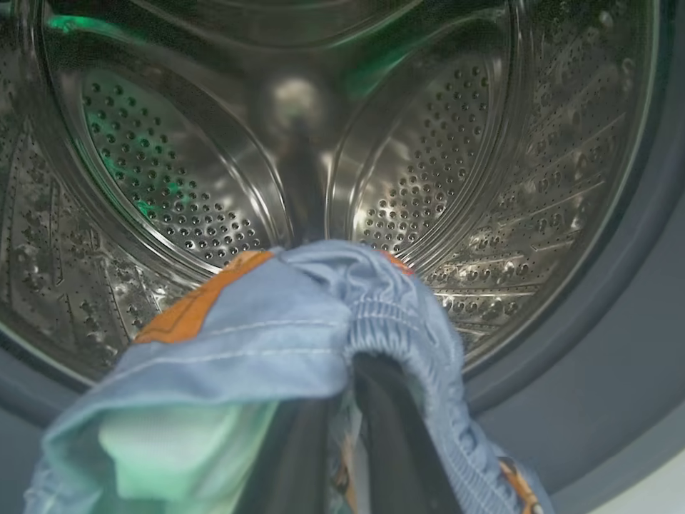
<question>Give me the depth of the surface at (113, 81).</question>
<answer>about 14.0 inches</answer>
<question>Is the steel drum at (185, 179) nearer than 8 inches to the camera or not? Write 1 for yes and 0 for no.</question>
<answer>0</answer>
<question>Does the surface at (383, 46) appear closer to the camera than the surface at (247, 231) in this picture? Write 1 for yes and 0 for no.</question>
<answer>1</answer>
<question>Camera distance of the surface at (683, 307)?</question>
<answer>about 4.3 inches</answer>
